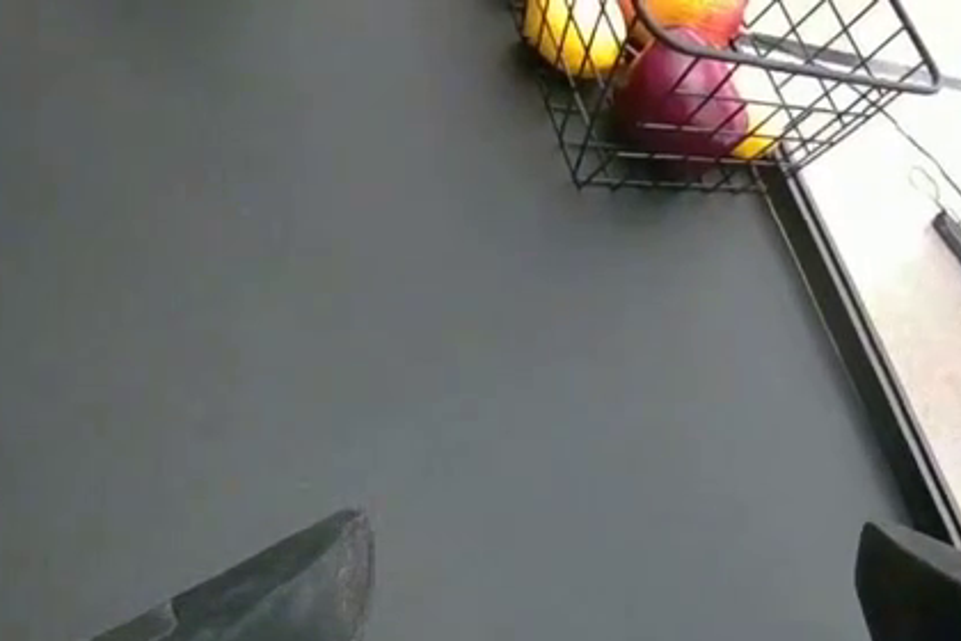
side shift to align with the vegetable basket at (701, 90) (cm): 8 right
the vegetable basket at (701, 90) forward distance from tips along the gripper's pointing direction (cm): 39
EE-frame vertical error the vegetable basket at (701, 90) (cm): 8 up
